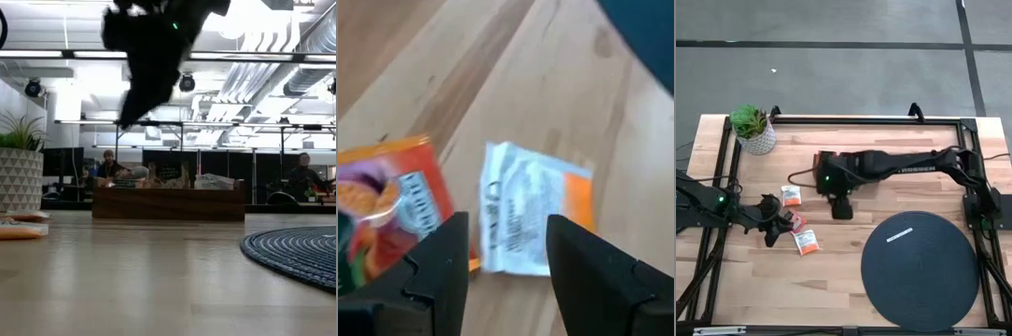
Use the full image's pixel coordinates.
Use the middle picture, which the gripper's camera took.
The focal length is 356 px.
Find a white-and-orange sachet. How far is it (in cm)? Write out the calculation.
Position in the image: (529, 222)
Endpoints: (537, 152), (537, 276)
Span in pixels = 276 - 152 = 124 px
Physical span ~ 6.8 cm
Distance = focal length * physical span / span in pixels = 356 * 6.8 / 124 = 19.5 cm
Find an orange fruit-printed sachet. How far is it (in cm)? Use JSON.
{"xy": [338, 228], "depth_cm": 13.5}
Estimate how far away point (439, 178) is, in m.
0.17
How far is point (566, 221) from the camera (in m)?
0.10
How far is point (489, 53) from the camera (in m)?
0.21
